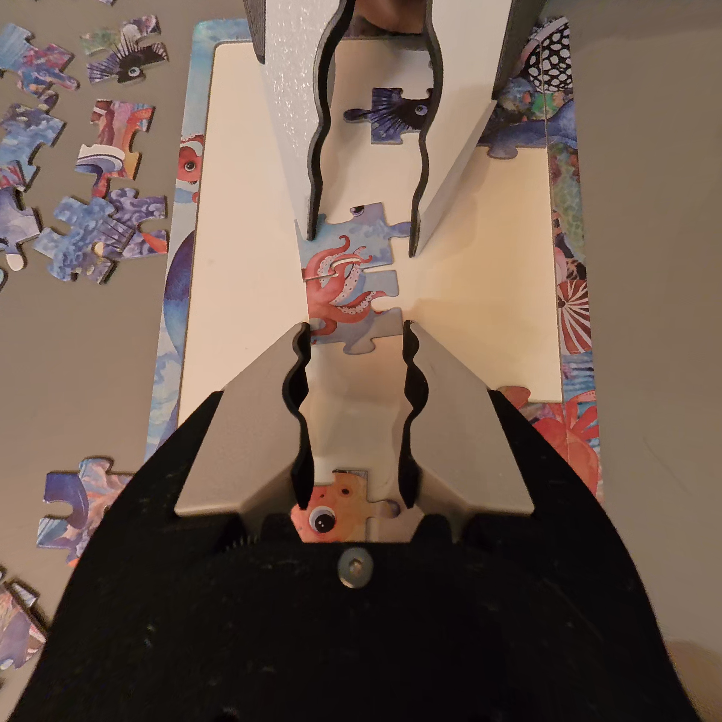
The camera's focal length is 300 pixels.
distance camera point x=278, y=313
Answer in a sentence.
The camera depth at point x=278, y=313 is 15.6 cm.

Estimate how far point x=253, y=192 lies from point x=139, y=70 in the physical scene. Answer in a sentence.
Going straight from point x=139, y=70 to point x=253, y=192 covers 10.6 cm.

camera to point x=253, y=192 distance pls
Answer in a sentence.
The camera depth at point x=253, y=192 is 16.5 cm.

